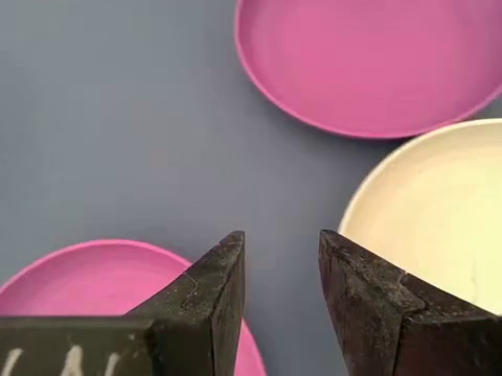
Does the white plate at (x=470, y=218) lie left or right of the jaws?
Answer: Right
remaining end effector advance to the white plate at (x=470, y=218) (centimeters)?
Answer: 8.4 centimetres
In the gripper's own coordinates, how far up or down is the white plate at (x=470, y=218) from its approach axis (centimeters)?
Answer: 2.8 centimetres down
